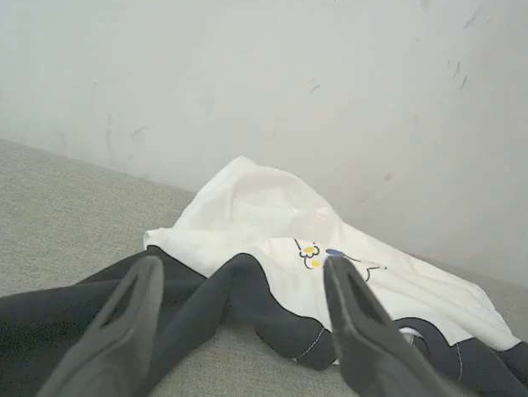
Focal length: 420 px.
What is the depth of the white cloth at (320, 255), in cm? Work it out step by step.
True size ≈ 29.8 cm
Endpoints: (192, 201), (516, 338)
Size in pixels = √((516 − 192)² + (338 − 201)²) = 352 px
Depth = focal length × true size ÷ size in pixels = 420 × 29.8 ÷ 352 = 35.6 cm
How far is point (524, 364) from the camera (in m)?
0.331
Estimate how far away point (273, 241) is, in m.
0.355
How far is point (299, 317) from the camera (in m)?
0.270
